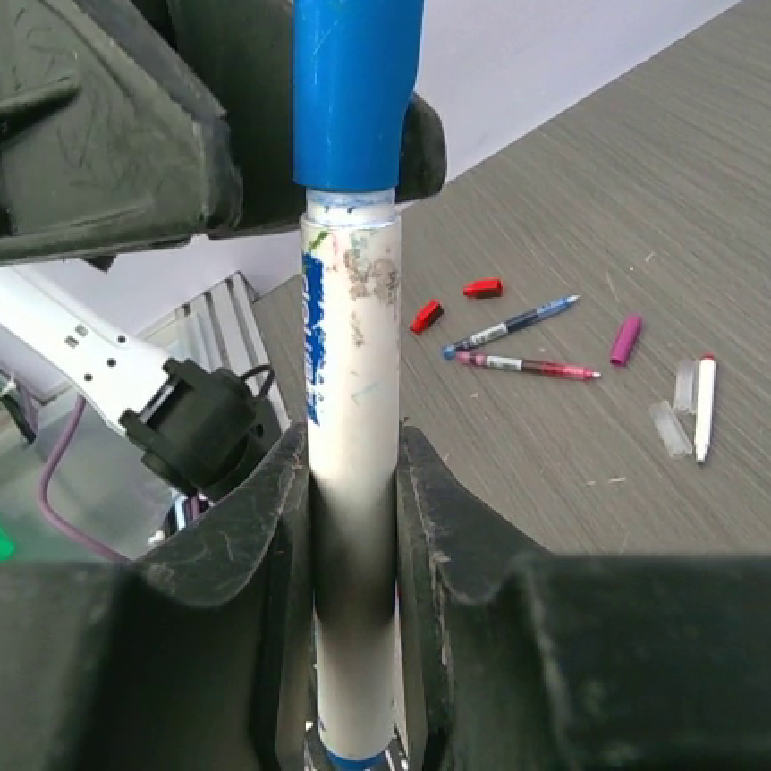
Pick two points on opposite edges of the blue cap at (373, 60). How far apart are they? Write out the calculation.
Real size ≈ 1.6 cm
Endpoints: (294, 59), (417, 62)
Size in the image = √((417 − 294)² + (62 − 59)²) = 123 px
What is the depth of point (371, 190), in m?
0.096
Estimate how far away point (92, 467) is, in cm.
72.6
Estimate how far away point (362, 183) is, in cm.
9.5
